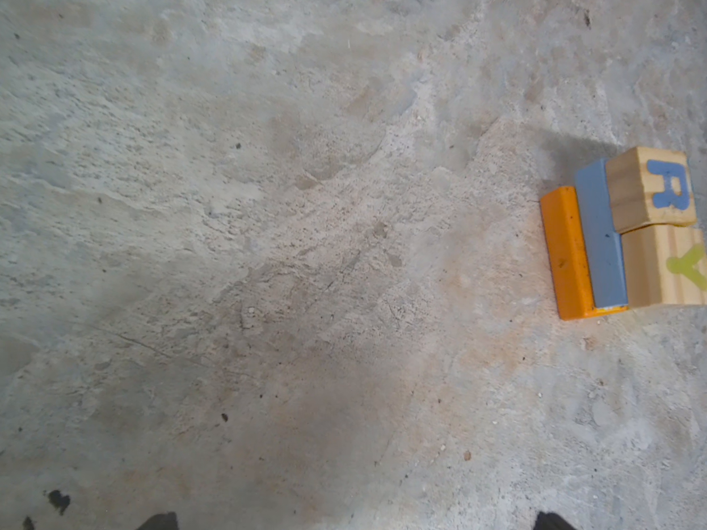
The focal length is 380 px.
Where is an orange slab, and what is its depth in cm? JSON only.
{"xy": [561, 216], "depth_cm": 17.9}
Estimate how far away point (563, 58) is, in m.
0.209
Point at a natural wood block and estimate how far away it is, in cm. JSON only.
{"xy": [652, 197], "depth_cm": 15.1}
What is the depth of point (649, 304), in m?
0.152
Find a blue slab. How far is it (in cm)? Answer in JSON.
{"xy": [591, 183], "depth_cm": 17.1}
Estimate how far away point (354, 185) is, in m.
0.156
